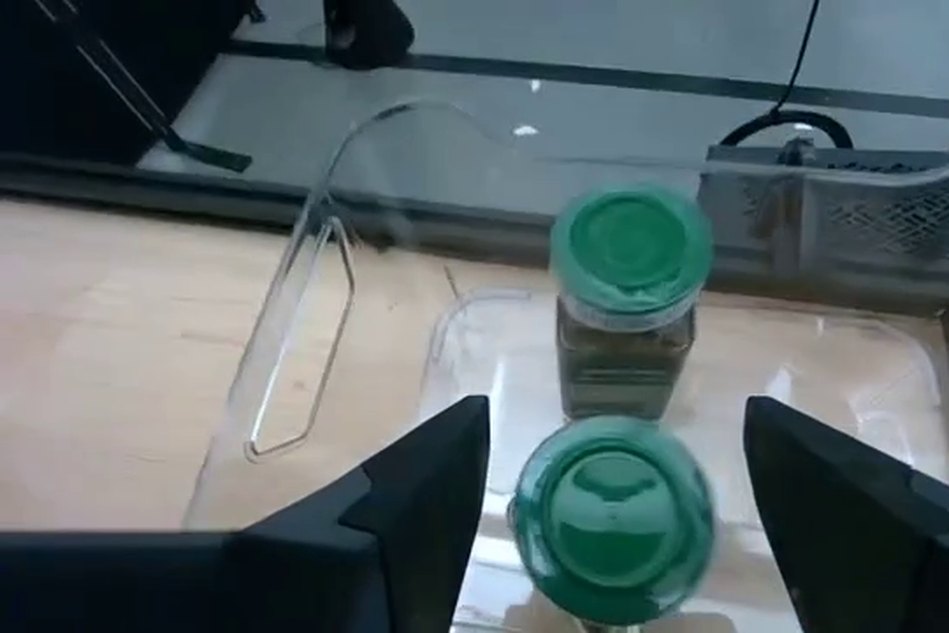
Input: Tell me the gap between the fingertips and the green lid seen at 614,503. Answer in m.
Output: About 0.030 meters
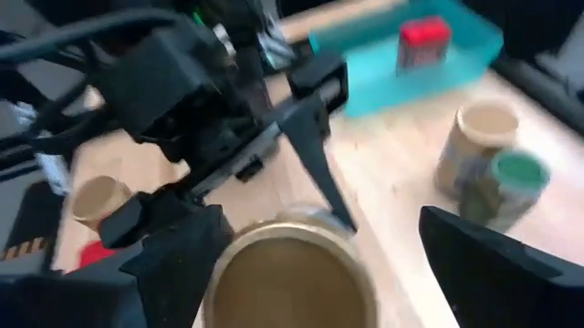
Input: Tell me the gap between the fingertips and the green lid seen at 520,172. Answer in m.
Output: About 0.235 meters
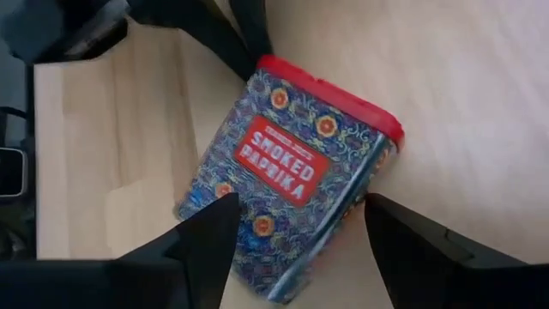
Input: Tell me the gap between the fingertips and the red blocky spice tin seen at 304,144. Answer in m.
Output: About 0.023 meters
